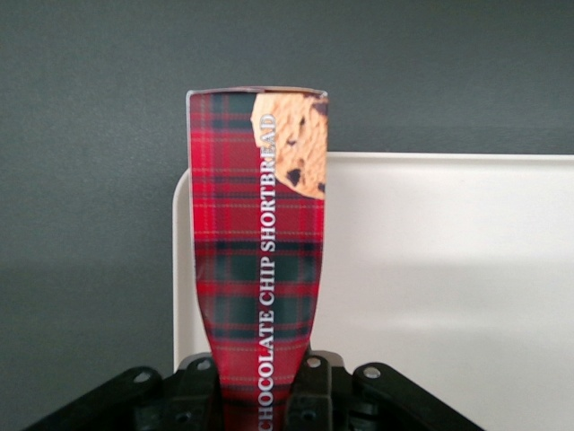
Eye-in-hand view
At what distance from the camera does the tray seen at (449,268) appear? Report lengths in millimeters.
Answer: 234 mm.
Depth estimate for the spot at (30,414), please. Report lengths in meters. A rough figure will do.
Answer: 0.23 m.
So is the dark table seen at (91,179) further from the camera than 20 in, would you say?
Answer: No.
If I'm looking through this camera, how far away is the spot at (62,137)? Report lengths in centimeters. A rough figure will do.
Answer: 23 cm.
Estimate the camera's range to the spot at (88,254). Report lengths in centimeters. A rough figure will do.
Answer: 23 cm.
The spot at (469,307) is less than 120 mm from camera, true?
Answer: No.
